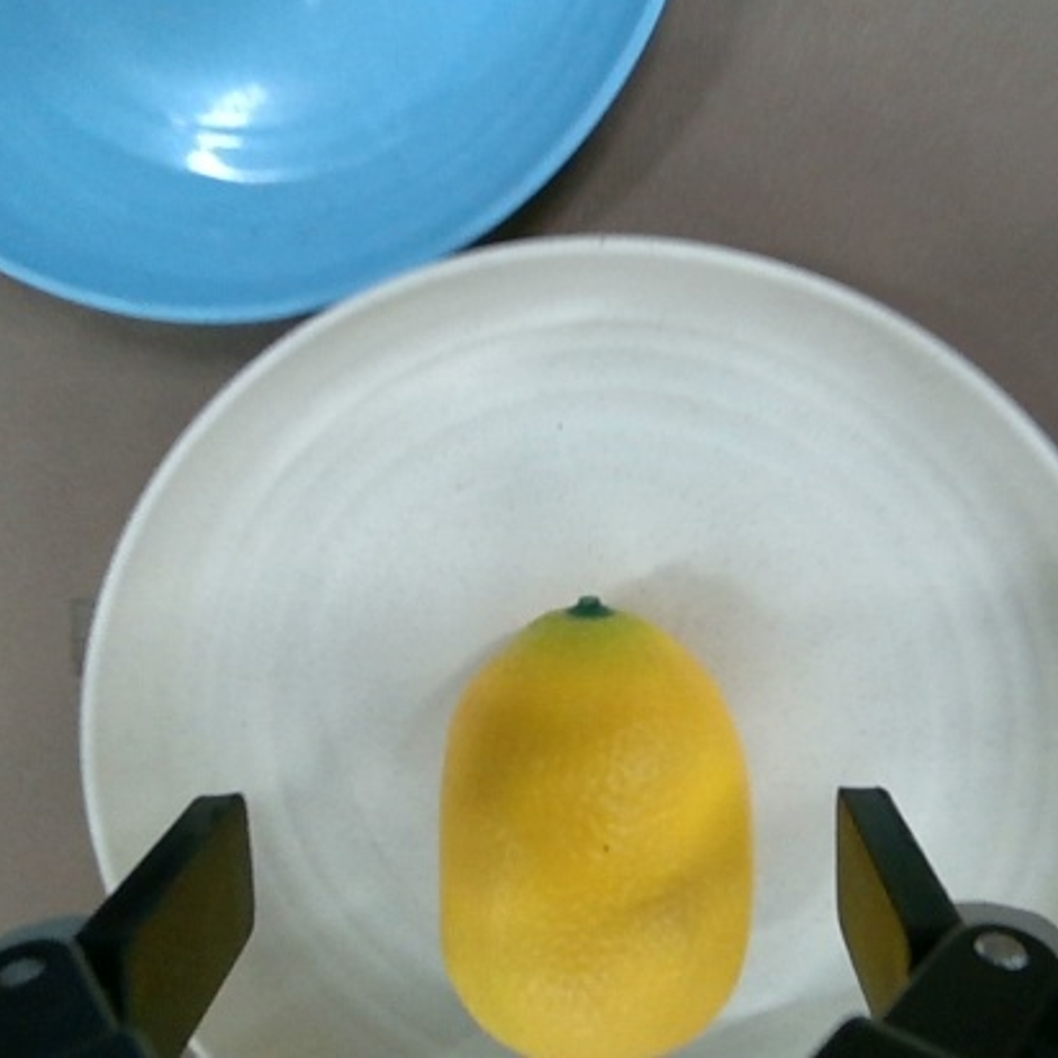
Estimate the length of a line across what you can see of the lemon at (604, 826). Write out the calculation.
Physical span ~ 5.7 cm
Opposite edges: (442, 826), (751, 826)
Apparent span = 751 - 442 = 309 px
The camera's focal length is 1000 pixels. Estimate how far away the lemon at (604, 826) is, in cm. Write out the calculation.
Depth = focal length * physical span / apparent span = 1000 * 5.7 / 309 = 18.4 cm
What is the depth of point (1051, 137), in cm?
20.6
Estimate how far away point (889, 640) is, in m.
0.21
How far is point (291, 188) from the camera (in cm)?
21.1
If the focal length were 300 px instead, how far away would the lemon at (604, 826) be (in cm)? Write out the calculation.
Depth = focal length * physical span / apparent span = 300 * 5.7 / 309 = 5.5 cm
